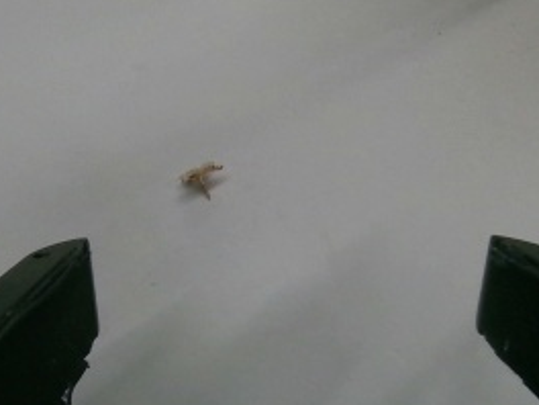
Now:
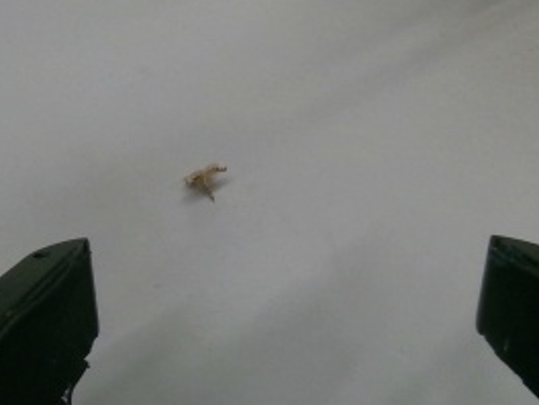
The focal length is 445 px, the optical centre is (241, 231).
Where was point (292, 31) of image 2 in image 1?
[291, 30]
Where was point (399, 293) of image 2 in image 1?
[396, 292]
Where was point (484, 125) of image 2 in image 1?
[483, 124]
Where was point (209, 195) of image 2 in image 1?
[205, 193]
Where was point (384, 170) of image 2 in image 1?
[383, 169]
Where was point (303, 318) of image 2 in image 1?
[300, 317]
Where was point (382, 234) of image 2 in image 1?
[380, 232]
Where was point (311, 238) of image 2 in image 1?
[308, 237]
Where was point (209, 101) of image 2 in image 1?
[207, 100]
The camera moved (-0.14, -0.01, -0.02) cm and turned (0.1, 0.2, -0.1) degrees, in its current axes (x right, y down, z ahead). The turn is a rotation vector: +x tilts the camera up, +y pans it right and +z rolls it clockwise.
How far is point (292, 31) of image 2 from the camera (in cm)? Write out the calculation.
Same point in image 1: (291, 30)
Lens distortion: small
With the camera's turn undone = (291, 30) rotated by (-0.1, -0.2, 0.1) degrees = (290, 31)
Shift in x = 290 - 292 = -2 px, too small to triangulate
Depth by eye ≈ 20.1 cm
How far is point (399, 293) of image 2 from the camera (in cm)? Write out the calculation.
Same point in image 1: (396, 292)
Lens distortion: small
With the camera's turn undone = (396, 292) rotated by (-0.1, -0.2, 0.1) degrees = (394, 293)
Shift in x = 394 - 399 = -5 px, too small to triangulate
Depth by eye ≈ 13.7 cm
